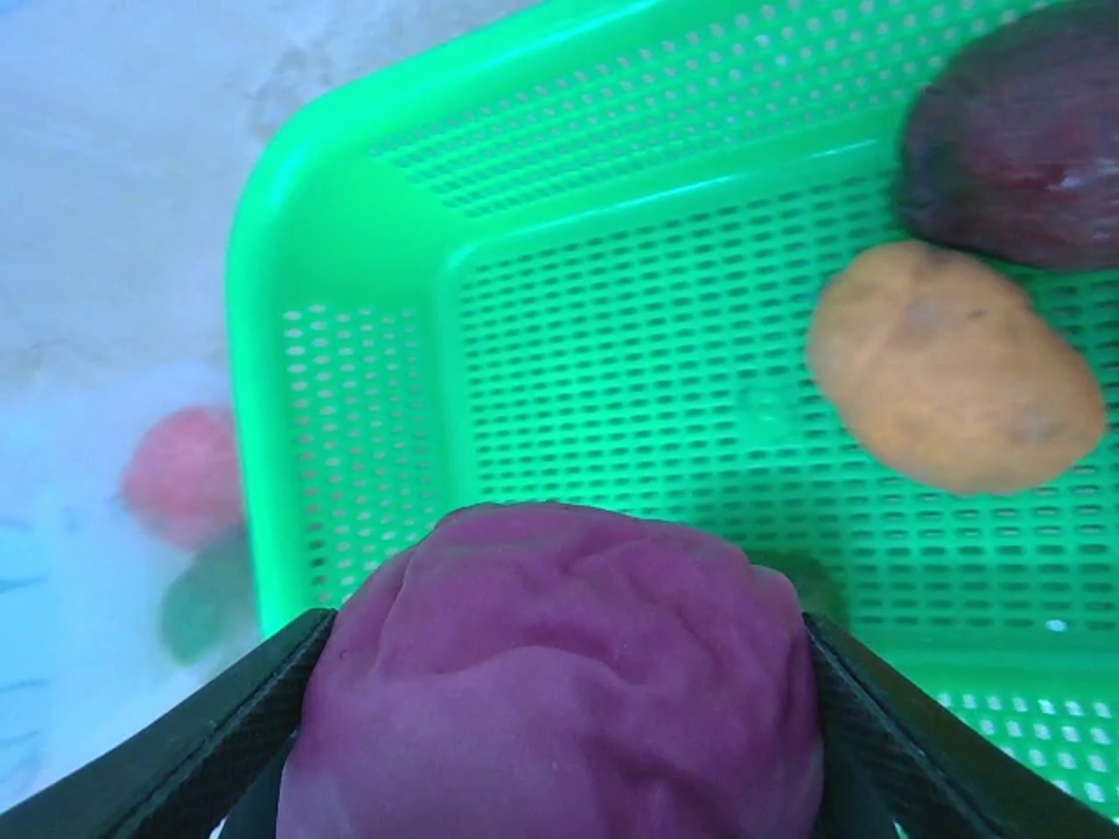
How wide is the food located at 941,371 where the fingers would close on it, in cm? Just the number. 8.3
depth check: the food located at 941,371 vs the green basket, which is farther green basket
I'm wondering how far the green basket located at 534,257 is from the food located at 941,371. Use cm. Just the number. 18.2
